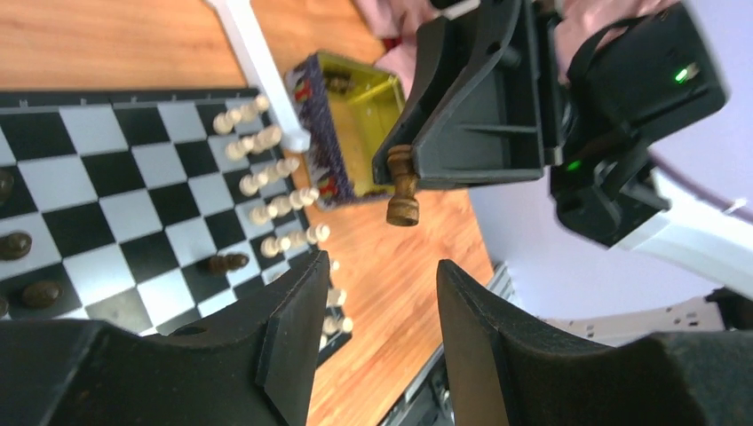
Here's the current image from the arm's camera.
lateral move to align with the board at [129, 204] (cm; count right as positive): -18
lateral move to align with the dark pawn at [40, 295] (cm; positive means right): -19
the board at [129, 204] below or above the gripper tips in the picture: above
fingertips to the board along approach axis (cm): 9
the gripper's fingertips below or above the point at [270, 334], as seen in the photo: above
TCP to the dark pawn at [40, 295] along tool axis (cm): 2
